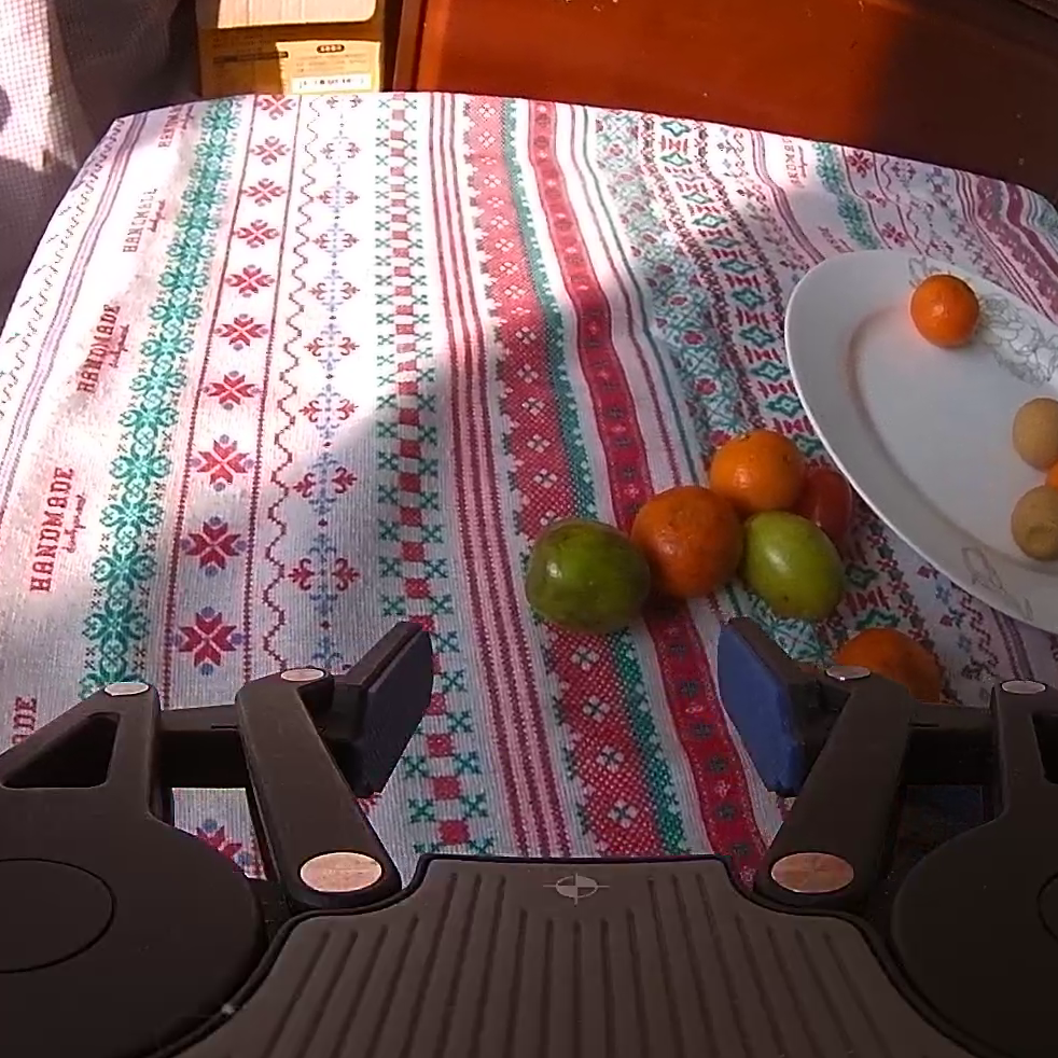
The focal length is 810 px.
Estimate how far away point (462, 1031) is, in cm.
4.2
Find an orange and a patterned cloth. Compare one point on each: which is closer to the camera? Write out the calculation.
Orange: at (687, 529), depth ≈ 21.7 cm
Patterned cloth: at (310, 359), depth ≈ 25.8 cm
Comparison: 21.7 < 25.8
Closer: orange
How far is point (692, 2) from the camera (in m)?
0.361
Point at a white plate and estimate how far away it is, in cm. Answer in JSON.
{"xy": [915, 422], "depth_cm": 29.7}
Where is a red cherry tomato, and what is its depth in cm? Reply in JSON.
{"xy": [825, 500], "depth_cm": 24.6}
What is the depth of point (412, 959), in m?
0.049
